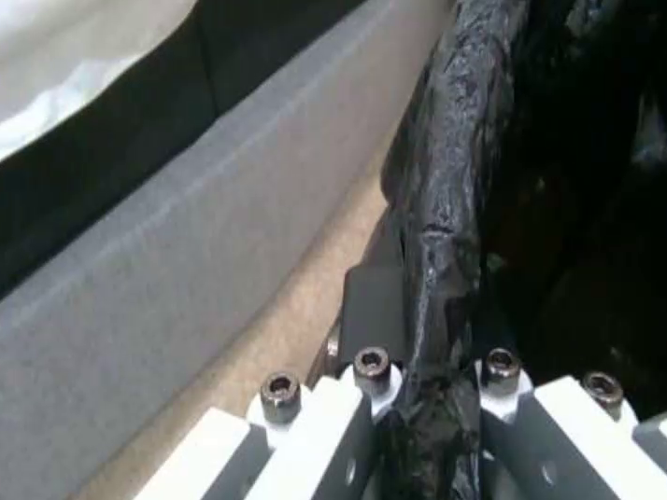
**Question:** Which one is closer up, the point at (228, 308) or the point at (49, 97)?
**Answer:** the point at (49, 97)

**Question:** Tell me which of the point at (161, 246) and the point at (312, 119) sits nearer to the lens.
**Answer:** the point at (161, 246)

**Question:** Is the point at (461, 136) located more distant from the camera compared to the point at (218, 289)?
**Answer:** no

**Question:** how far away is the point at (129, 148) from the camera in this shot
**Answer:** 394 mm

**Question:** Roughly how far is the point at (218, 289) from the point at (129, 148) in the actual scene?
**Answer:** 150 mm

